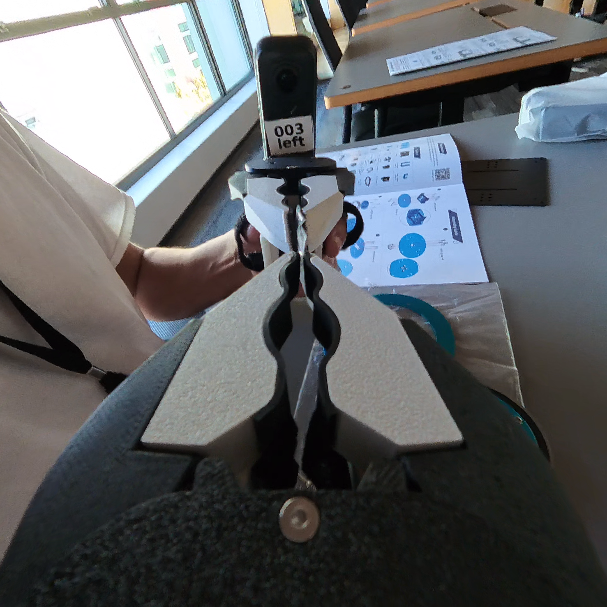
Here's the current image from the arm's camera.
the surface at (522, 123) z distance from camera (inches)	20
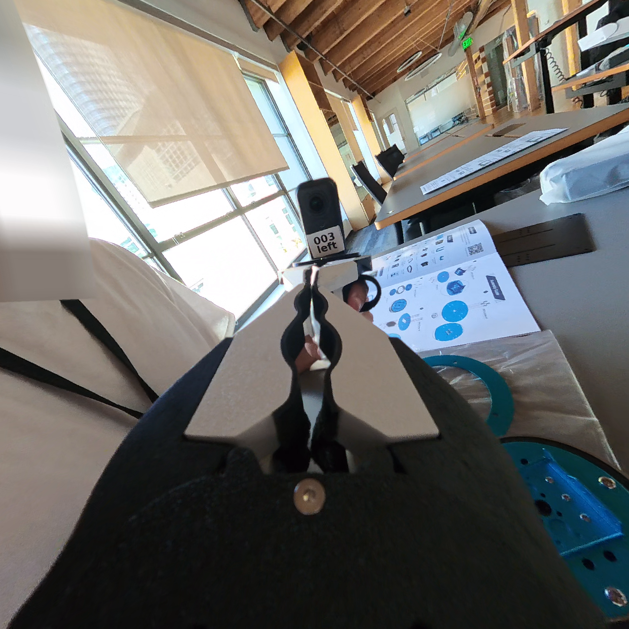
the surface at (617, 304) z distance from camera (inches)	10
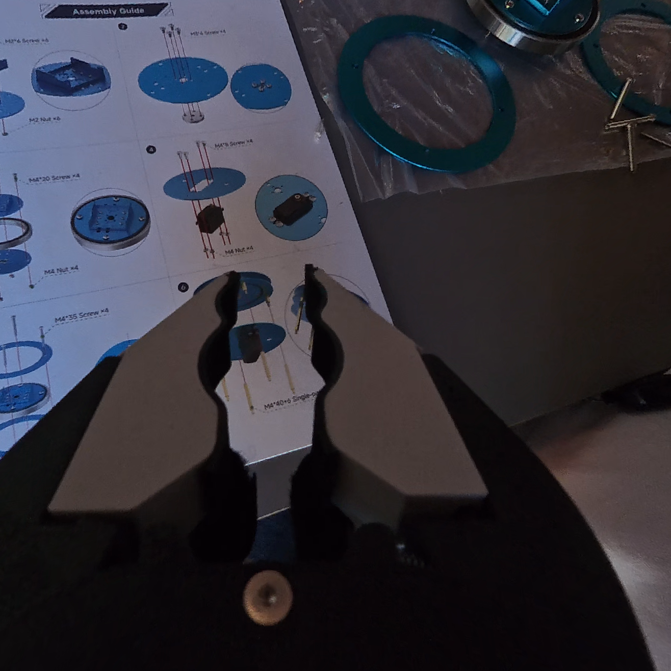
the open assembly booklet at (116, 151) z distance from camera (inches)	8
